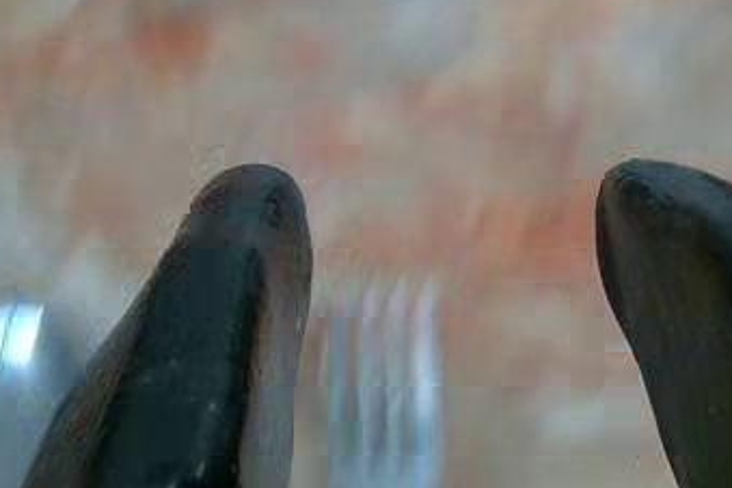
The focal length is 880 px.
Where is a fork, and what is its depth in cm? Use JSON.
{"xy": [378, 355], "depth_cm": 20.7}
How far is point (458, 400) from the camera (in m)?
0.197
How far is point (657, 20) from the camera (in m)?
0.348
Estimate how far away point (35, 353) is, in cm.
19.0
